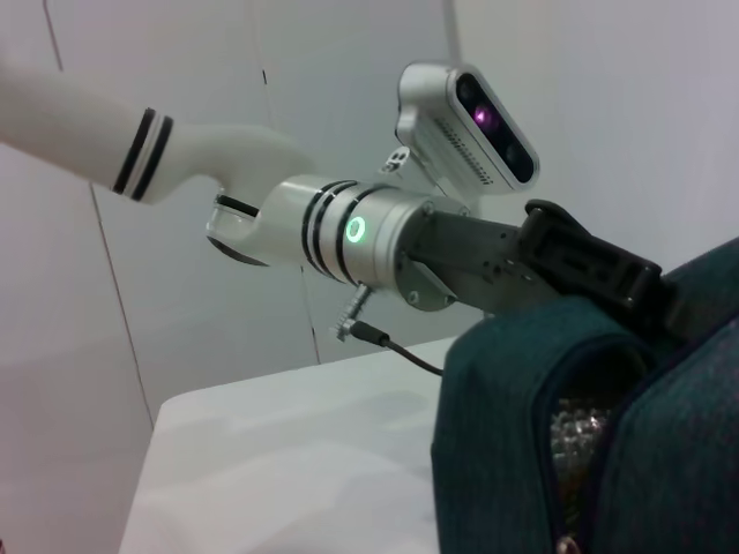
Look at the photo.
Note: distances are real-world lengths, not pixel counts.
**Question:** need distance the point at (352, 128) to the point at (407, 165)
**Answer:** It's about 1.120 m.

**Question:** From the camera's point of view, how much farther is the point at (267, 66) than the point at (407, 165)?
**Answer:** Roughly 1.055 m.

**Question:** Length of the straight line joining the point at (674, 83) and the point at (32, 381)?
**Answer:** Roughly 1.371 m in a straight line.

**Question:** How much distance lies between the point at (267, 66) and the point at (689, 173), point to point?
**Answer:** Around 0.933 m, point to point.

